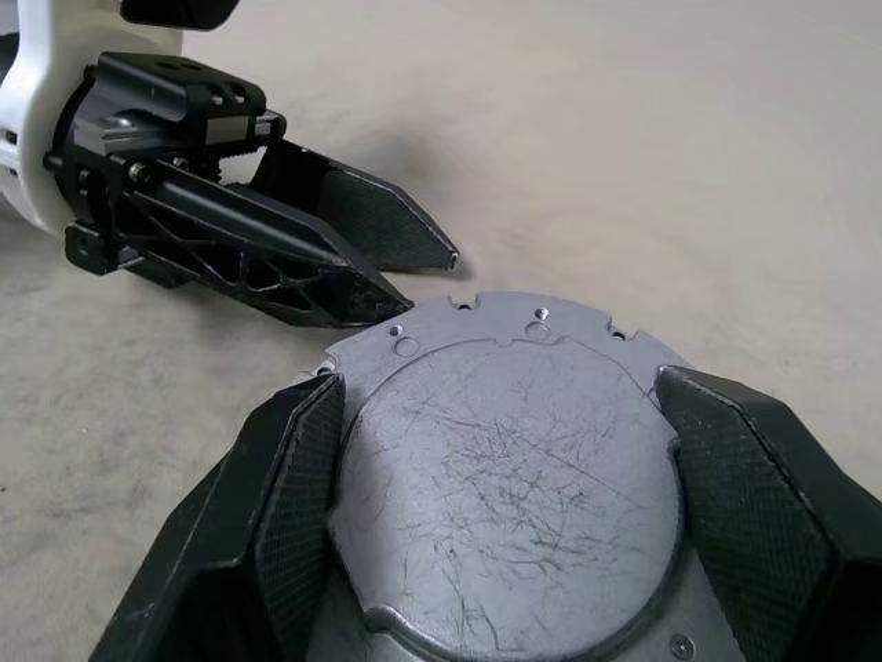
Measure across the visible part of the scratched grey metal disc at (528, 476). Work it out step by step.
Physical size ≈ 5.4 cm
Edge pixels: (339, 475), (675, 478)
Size in the image = √((675 − 339)² + (478 − 475)²) = 336 px
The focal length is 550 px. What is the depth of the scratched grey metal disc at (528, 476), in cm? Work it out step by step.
Depth = focal length × physical size ÷ size in the image = 550 × 5.4 ÷ 336 = 8.8 cm
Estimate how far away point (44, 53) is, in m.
0.13
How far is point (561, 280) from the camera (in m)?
0.17
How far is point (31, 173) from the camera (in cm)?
13.5
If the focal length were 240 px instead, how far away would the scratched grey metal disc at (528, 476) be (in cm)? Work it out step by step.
Depth = focal length × physical size ÷ size in the image = 240 × 5.4 ÷ 336 = 3.9 cm
